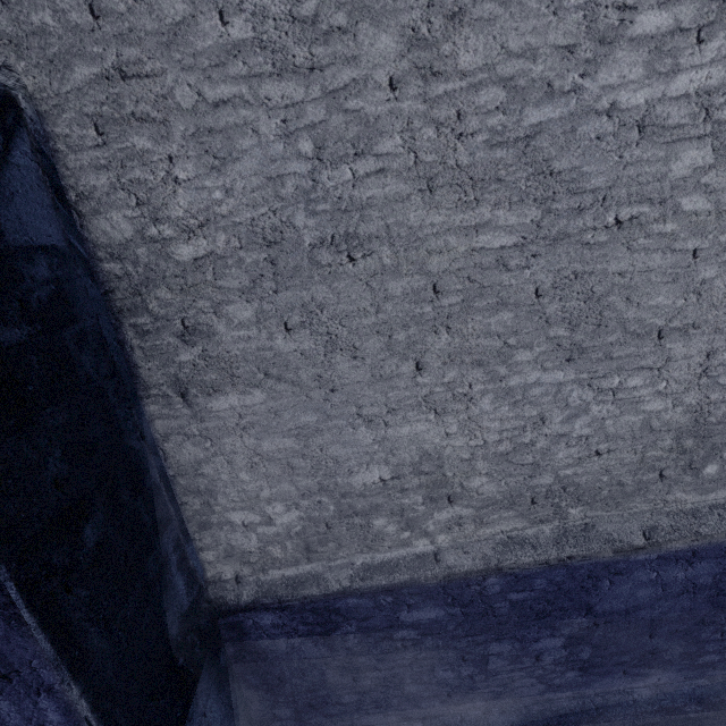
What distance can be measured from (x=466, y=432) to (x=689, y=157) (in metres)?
2.10

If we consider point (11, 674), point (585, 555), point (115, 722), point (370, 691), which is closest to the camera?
point (11, 674)

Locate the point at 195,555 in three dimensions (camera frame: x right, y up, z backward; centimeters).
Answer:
(-135, -155, -292)

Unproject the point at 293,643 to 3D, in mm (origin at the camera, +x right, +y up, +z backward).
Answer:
(-586, -2357, -3047)

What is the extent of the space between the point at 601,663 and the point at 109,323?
4866 millimetres

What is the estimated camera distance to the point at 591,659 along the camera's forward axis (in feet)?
10.6

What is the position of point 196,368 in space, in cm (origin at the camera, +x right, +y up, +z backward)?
(-112, -3, -244)

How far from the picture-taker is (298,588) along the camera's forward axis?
2.90 metres

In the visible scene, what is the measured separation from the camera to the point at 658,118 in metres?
2.02

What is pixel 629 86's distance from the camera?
1970mm

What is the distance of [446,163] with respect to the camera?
2074 mm

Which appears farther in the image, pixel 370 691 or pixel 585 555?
pixel 370 691

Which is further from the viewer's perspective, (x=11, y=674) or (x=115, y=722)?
(x=115, y=722)

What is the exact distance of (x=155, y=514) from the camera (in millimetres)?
2504

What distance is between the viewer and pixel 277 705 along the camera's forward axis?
10.9 feet

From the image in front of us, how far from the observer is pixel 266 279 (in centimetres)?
226

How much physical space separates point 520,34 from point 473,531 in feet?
10.6

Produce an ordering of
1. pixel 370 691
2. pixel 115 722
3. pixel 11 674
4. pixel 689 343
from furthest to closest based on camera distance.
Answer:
pixel 370 691, pixel 689 343, pixel 115 722, pixel 11 674

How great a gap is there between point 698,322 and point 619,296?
23.2 inches

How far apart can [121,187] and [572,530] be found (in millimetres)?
3911

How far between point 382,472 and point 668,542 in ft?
7.45

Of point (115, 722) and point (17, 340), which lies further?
point (115, 722)

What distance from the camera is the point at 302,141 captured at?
2025mm
